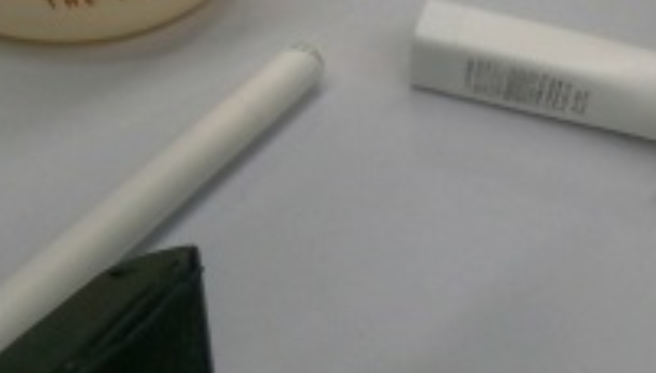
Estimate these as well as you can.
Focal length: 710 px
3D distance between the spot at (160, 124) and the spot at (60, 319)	5.0 in
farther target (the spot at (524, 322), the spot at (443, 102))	the spot at (443, 102)
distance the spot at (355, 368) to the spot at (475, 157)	2.8 in
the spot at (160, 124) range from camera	7.9 in
